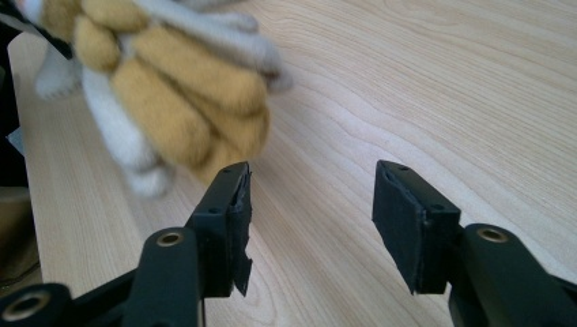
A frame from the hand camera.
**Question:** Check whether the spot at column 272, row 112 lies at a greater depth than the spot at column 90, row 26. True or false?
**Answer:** true

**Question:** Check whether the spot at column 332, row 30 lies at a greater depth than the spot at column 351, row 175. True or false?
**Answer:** true

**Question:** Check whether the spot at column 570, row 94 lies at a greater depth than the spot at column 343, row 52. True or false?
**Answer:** false

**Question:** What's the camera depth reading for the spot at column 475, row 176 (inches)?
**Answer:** 6.6in

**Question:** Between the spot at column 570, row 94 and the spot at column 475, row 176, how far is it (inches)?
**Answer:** 3.2in

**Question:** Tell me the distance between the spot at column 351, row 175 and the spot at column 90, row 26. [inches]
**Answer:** 6.2in

